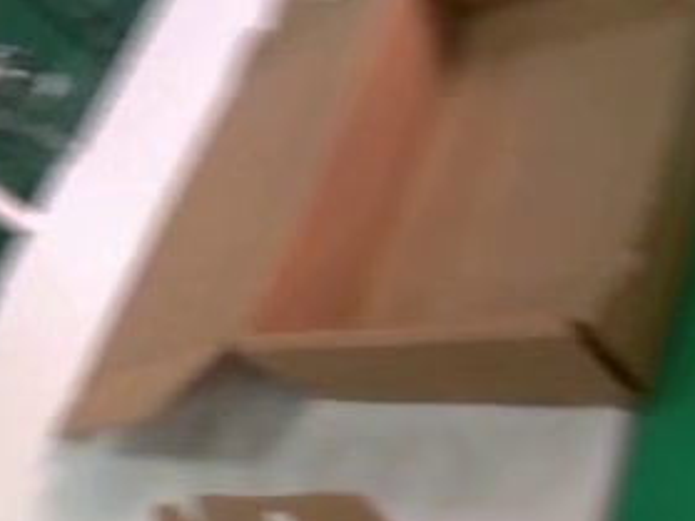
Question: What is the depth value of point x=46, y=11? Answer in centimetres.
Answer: About 347.0 cm from the camera.

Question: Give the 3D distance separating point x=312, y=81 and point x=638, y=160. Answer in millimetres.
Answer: My estimate is 176 mm.

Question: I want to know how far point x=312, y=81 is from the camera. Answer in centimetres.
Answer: Point x=312, y=81 sits about 49.7 cm away.

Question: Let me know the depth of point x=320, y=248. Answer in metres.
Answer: Its depth is about 0.438 m.

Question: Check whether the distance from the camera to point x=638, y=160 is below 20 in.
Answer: yes

